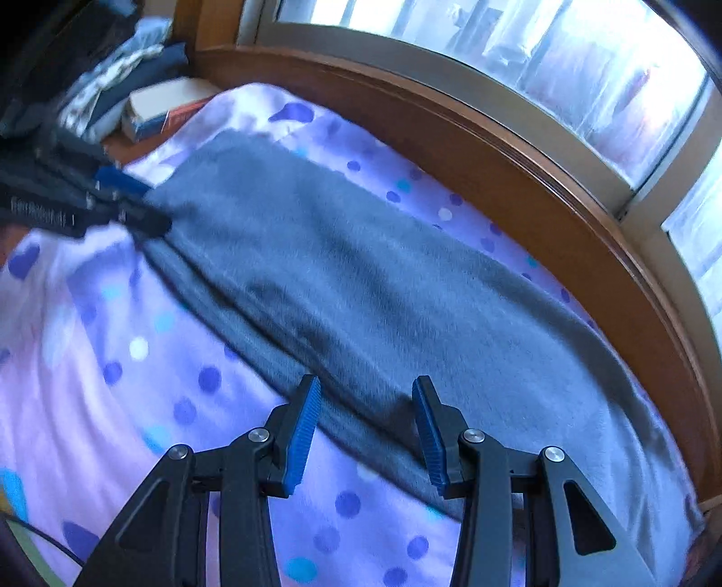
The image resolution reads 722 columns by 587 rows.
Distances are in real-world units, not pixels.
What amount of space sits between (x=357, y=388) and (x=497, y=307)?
0.320 feet

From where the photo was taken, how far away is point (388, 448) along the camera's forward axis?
0.374 ft

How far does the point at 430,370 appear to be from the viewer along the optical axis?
0.432 ft

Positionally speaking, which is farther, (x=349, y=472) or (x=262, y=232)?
(x=262, y=232)

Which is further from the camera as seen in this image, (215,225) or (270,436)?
(215,225)

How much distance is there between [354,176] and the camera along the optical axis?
203 millimetres

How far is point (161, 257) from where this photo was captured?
13.7cm

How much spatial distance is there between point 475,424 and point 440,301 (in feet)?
0.223

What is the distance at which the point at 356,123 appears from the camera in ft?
0.814

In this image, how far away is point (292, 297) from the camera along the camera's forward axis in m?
0.133

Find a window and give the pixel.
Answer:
[518,59]

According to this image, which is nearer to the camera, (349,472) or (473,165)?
(349,472)

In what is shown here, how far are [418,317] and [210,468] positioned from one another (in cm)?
11.5

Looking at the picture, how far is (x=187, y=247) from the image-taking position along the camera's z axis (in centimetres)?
14.1

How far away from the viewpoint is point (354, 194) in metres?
0.174

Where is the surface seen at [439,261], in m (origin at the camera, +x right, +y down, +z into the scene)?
(0.047, -0.029, 0.163)

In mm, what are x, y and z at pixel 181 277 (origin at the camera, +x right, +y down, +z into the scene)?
(-105, -18, 135)

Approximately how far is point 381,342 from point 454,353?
3.9 centimetres
